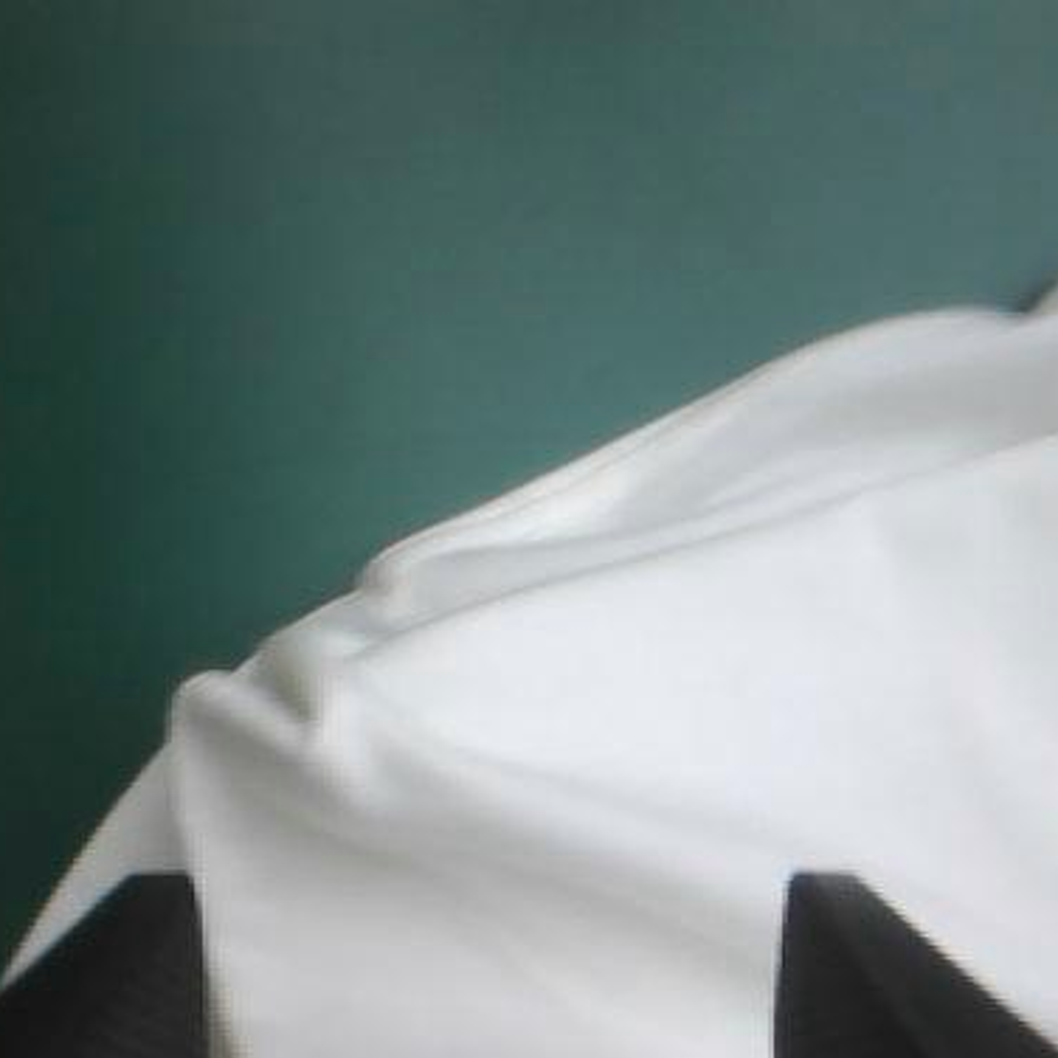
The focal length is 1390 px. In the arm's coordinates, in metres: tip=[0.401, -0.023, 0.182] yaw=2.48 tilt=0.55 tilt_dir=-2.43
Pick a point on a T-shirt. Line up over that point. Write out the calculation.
T-shirt: at (868, 645)
Spot straight below the gripper: (434, 926)
Offset right in the picture ≈ 0.075 m
Offset up in the picture ≈ 0.042 m
Picture right, in the arm's axes = (cos(yaw), sin(yaw)) = (cos(2.48), sin(2.48)) = (-0.789, 0.614)
Picture up, in the arm's axes = (-sin(yaw), cos(yaw)) = (-0.614, -0.789)
Move = offset right · picture right + offset up · picture up = 0.075 · (-0.789, 0.614) + 0.042 · (-0.614, -0.789) = (-0.085, 0.013) m
Target = tip + move = (0.401, -0.023) + (-0.085, 0.013) = (0.316, -0.010) m
Length of the move = √((-0.085)² + 0.013²) = 0.086 m
Lined up already (within 0.02 m)? 0.086 ≥ 0.02, so no
